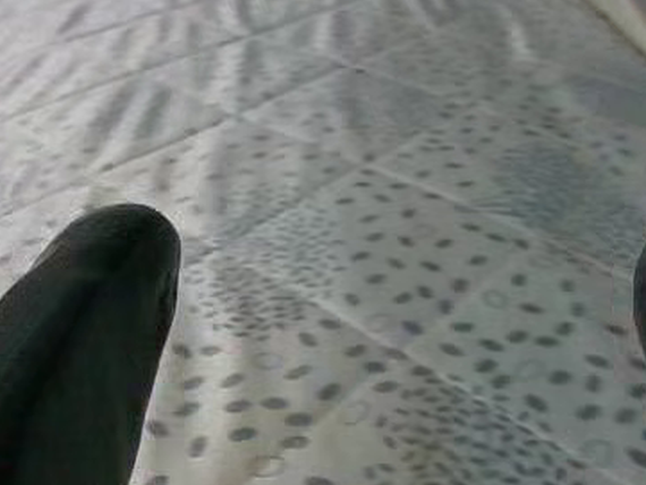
point x=25, y=301 range from camera: 7 centimeters
point x=501, y=213 distance to camera: 34 centimeters
range to point x=222, y=435: 25 centimeters
sensor-to-point x=294, y=455 distance: 24 centimeters
camera depth of point x=595, y=289: 30 centimeters
point x=480, y=24 depth: 56 centimeters
distance from point x=25, y=301 to point x=95, y=33: 55 centimeters
